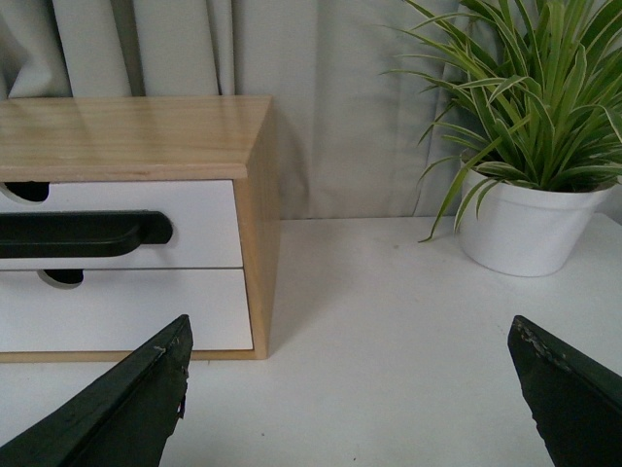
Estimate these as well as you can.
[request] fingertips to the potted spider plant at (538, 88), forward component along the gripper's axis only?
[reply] around 33.2 centimetres
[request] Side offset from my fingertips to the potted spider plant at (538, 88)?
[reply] right by 21.8 centimetres
